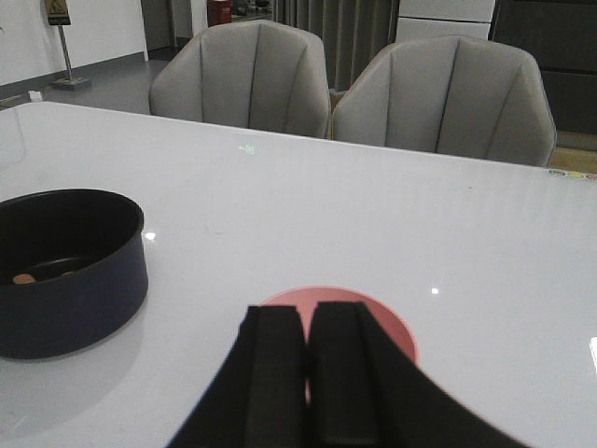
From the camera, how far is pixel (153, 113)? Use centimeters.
Looks like 119.6 cm.

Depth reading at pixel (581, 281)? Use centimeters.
It's 52.2 cm away.

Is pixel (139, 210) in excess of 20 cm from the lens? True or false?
True.

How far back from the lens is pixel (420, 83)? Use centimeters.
It's about 110.3 cm away.

